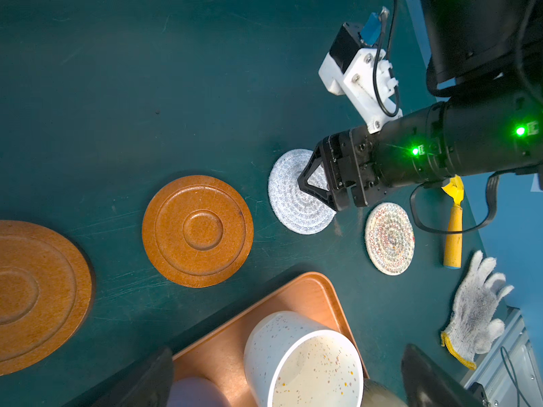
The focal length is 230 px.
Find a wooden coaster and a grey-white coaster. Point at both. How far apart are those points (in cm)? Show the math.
Wooden coaster: at (197, 225), depth ≈ 23.7 cm
Grey-white coaster: at (303, 214), depth ≈ 29.1 cm
Difference across the image ≈ 11.5 cm
Depth difference = 29.1 - 23.7 = 5.4 cm
Total distance = √(difference across the image² + depth difference²) = √(11.5² + 5.4²) = 12.7 cm
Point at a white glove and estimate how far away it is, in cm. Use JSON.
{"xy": [471, 332], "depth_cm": 41.3}
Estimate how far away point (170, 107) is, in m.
0.241
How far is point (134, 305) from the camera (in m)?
0.213
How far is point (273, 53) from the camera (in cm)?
29.9
